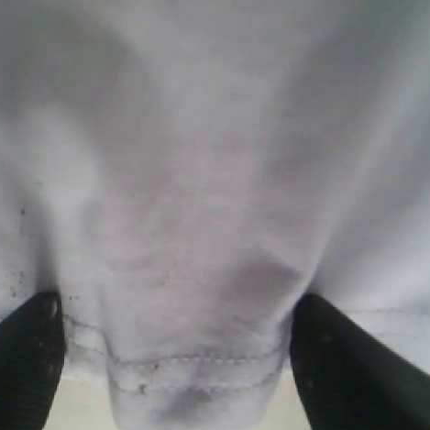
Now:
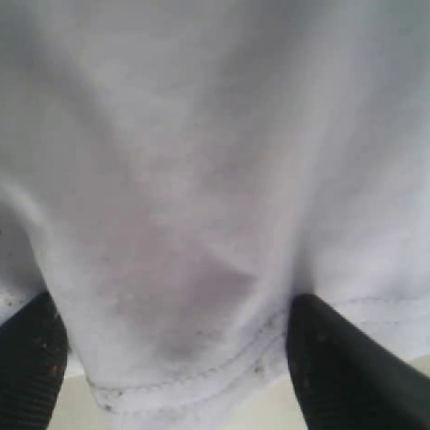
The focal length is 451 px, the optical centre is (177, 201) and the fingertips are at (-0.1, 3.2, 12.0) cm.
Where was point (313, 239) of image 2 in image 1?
[350, 246]
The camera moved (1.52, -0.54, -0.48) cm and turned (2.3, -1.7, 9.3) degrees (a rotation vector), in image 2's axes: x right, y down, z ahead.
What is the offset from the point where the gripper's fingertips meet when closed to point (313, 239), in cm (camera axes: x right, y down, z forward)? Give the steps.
Match in image 1: (350, 246)
Lens distortion: small
Corrected for the turn = (350, 246) rotated by (-2.3, 1.7, -9.3) degrees = (373, 235)
Parallax in x = 373 - 313 = 60 px
Pixels from centre = 373 - 177 = 196 px
Depth = (focal length * move right - pixels from centre * move ahead) / parallax = (451 * 1.52 - 196 * (-0.48)) / 60 = (685.52 - (-94.08)) / 60 = 779.6 / 60 = 13.0 cm
Right of the camera = (x - centre x) * depth / focal length = (313 - 177) * 13.0 / 451 = 3.9 cm
Down from the camera = (y - centre y) * depth / focal length = (239 - 201) * 13.0 / 451 = 1.1 cm
From the fingertips = (right, down, depth) - fingertips = (3.9, 1.1, 13.0) - (-0.1, 3.2, 12.0) = (4.0, -2.1, 1.0) cm
Would closing now pinch that exact spot? no
